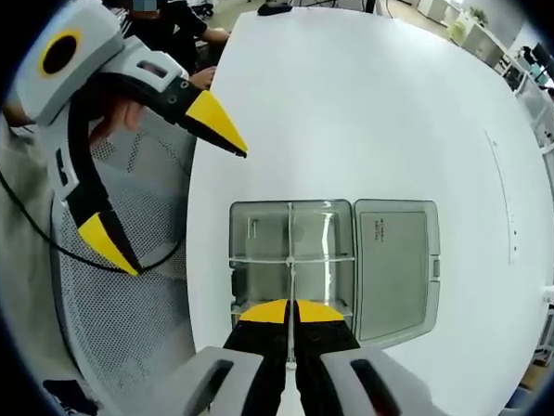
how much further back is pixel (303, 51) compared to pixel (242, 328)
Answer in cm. 22.1 cm
